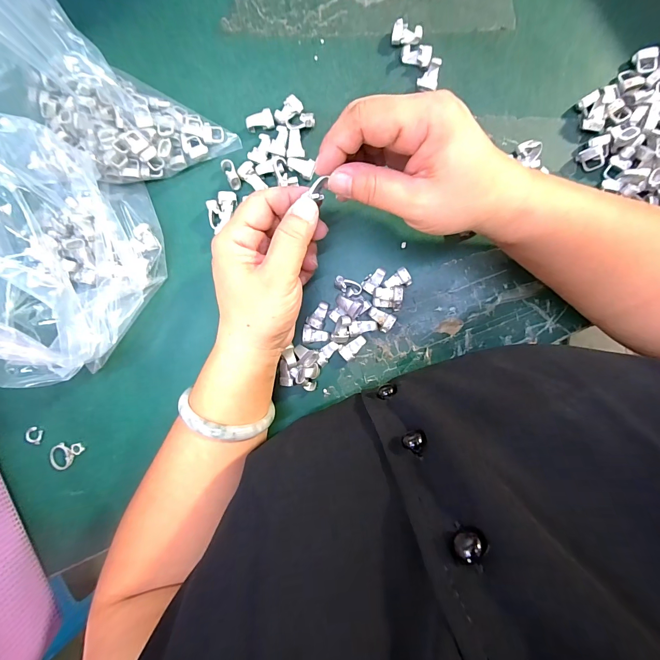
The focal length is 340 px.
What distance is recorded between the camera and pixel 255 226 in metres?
0.213

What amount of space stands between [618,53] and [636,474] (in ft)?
1.024

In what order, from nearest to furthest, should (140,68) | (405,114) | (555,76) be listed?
(405,114), (555,76), (140,68)

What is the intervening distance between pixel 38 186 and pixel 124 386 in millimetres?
166

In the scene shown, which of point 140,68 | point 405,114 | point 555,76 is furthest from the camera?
point 140,68

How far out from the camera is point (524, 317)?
0.272m

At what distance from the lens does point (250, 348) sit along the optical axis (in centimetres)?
21.8

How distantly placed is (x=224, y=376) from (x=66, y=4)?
0.356 m

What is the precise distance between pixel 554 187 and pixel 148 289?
0.987 feet

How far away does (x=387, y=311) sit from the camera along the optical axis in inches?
10.90

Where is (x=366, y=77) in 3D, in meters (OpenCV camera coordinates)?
(0.030, -0.204, 0.272)

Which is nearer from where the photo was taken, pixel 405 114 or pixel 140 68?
pixel 405 114

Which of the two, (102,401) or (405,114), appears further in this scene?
(102,401)

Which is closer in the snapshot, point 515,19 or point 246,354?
point 246,354

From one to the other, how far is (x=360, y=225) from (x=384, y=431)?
0.585ft

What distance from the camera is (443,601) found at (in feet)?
0.345

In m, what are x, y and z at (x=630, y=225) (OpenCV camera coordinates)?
(0.175, -0.061, 0.196)

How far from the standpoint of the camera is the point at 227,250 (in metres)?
0.208

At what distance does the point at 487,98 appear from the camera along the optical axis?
265mm

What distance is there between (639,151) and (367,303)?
226 mm

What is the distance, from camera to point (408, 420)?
0.169 metres

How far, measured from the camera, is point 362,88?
0.273 meters

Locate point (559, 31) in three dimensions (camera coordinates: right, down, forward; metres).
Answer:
(0.176, -0.229, 0.259)
